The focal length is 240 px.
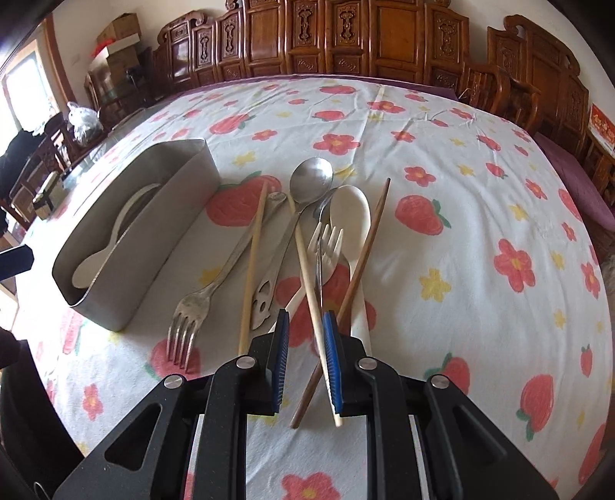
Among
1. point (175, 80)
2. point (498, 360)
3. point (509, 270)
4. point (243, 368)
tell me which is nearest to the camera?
point (243, 368)

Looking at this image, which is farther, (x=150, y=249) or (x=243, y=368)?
(x=150, y=249)

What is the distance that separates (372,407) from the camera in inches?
2.38

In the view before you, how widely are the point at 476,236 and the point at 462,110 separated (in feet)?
1.310

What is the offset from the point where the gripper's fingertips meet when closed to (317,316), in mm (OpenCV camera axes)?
(6, -1, 15)

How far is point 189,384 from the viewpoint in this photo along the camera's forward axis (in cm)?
6.9

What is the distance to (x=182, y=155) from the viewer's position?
0.242 m

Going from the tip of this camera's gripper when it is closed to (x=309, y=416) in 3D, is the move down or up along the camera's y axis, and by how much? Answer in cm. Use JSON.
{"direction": "down", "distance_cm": 5.5}

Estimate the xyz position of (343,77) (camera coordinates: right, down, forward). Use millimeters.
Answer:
(166, -820, 829)

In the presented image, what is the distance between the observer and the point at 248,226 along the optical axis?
0.204m

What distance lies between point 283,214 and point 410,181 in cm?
13.6

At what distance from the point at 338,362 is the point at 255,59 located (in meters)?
1.497

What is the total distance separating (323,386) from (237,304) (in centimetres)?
8.2

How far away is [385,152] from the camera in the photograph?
0.253 metres

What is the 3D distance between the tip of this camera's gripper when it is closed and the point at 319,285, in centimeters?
3.7

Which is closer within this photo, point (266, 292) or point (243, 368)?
point (243, 368)

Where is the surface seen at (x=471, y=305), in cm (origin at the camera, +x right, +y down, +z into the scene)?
(12.2, 3.4, 14.2)

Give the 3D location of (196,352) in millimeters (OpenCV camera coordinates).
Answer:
(-76, 65, 144)

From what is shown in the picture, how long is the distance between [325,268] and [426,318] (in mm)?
79

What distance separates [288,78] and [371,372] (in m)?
1.230

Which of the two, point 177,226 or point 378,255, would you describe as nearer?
point 378,255

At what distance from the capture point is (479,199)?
20.0 cm

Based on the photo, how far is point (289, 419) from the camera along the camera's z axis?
0.384ft

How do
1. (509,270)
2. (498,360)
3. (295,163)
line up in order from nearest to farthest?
(498,360) < (509,270) < (295,163)

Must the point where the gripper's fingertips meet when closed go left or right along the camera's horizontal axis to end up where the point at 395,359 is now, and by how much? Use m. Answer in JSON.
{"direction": "right", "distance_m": 0.055}

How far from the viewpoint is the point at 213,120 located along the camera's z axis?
1.235ft

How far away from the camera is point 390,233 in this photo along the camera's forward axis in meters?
0.185
